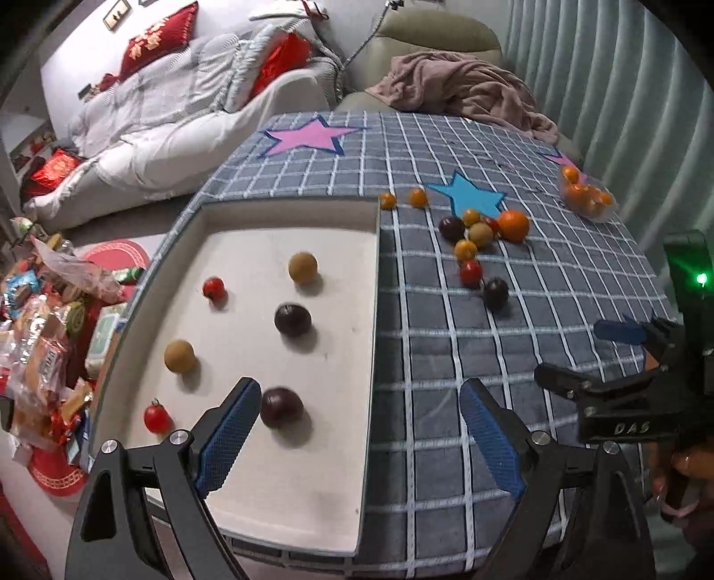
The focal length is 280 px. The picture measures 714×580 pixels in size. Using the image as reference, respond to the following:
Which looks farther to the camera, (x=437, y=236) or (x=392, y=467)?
(x=437, y=236)

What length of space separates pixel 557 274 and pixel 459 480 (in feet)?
0.791

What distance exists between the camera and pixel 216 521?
12.3 centimetres

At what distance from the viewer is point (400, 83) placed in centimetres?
71.6

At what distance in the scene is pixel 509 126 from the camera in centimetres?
70.8

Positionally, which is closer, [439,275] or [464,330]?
[464,330]

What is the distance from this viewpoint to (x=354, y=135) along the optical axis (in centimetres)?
44.8

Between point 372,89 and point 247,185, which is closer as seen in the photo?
point 247,185

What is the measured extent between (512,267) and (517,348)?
0.096 m

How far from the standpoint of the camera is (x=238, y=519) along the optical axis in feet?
0.412

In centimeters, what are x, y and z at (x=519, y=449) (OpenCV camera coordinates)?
(4.8, 4.3, 6.4)

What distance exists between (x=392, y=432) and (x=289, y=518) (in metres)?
0.091

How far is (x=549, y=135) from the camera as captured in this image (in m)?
0.702

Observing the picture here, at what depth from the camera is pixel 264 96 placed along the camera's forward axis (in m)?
0.735

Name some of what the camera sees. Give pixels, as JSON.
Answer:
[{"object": "white tray", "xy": [373, 312]}]

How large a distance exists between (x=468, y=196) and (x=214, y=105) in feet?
4.221

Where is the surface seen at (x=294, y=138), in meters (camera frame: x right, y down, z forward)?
(-0.126, -0.318, 0.447)

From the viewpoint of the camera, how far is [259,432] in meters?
0.164
